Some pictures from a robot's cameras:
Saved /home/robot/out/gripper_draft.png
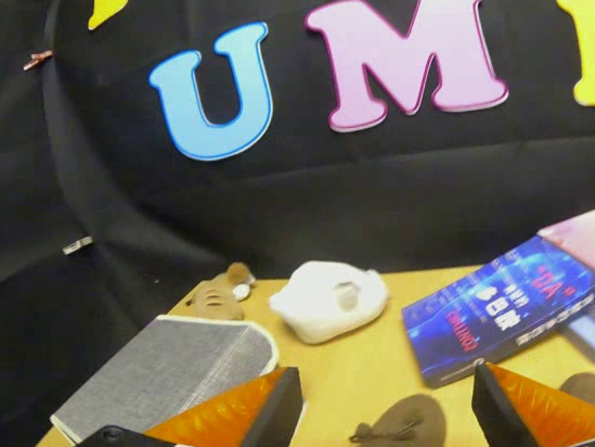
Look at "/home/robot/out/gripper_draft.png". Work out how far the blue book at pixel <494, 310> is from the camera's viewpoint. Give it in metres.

0.409 metres.

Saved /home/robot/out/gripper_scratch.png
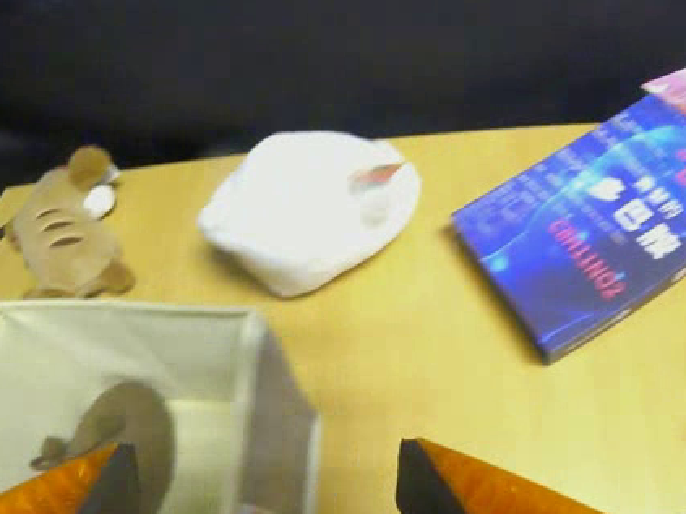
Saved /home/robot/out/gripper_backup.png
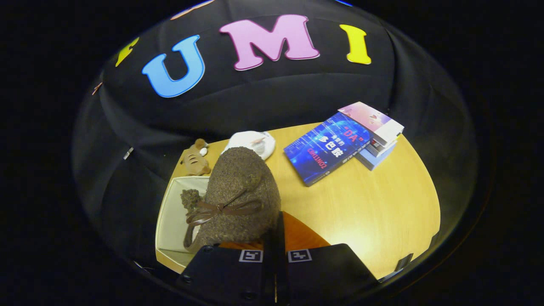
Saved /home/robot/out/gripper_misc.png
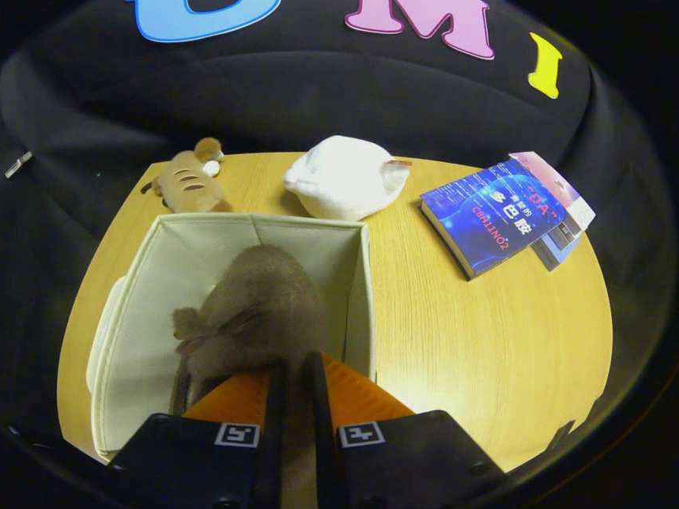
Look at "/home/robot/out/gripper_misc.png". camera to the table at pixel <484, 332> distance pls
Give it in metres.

0.327 metres.

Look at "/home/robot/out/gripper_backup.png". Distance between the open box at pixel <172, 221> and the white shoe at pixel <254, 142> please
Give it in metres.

0.381 metres.

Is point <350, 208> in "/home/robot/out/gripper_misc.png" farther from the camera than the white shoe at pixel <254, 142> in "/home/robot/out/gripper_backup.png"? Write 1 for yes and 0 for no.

0

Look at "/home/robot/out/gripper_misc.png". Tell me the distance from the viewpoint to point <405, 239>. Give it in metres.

0.417 metres.

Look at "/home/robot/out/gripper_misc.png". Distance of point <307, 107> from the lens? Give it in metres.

0.482 metres.

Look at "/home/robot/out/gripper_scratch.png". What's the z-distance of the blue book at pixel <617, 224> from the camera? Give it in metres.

0.413 metres.

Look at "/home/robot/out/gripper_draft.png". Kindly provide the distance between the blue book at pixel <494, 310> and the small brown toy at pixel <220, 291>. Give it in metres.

0.574 metres.

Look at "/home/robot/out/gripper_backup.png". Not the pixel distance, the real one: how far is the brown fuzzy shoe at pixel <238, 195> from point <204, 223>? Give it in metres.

0.044 metres.

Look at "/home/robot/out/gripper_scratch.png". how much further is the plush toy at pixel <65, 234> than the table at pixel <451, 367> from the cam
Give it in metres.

0.084 metres.

